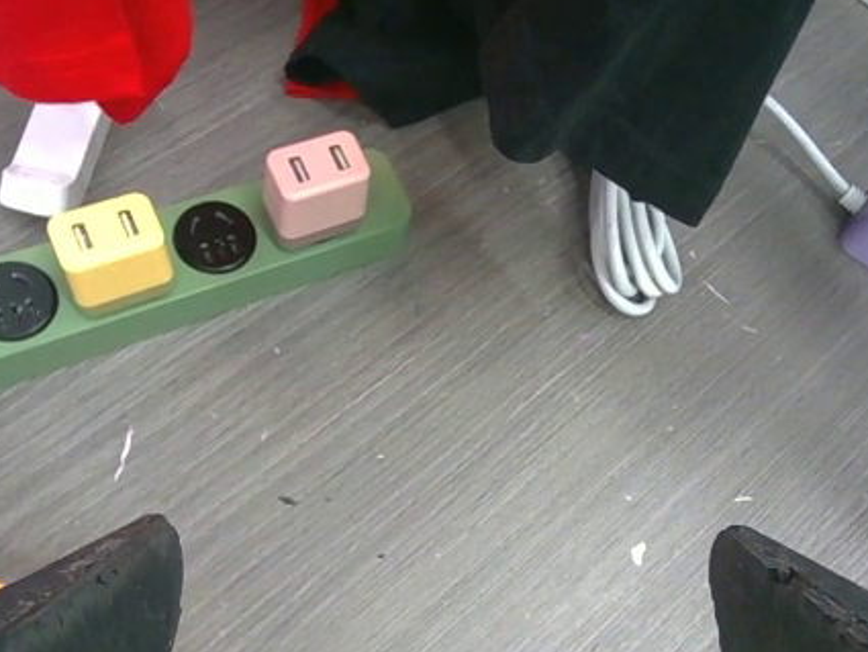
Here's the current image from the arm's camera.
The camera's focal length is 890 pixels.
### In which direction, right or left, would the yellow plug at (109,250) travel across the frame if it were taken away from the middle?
Left

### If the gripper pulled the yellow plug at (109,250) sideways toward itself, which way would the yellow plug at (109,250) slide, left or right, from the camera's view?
Right

